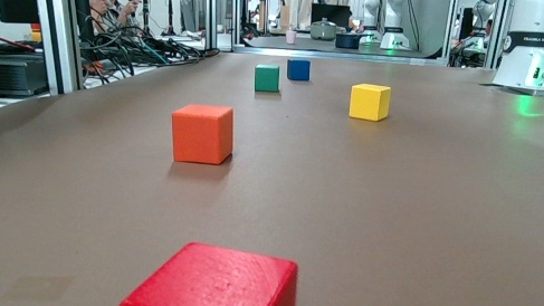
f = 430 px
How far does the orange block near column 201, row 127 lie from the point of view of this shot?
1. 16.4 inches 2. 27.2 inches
1
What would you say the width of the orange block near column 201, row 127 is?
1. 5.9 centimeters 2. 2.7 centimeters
1
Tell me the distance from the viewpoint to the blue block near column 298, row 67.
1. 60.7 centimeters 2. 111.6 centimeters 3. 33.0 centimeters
2
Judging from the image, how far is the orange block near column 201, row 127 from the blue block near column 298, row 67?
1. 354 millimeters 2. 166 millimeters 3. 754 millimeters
3
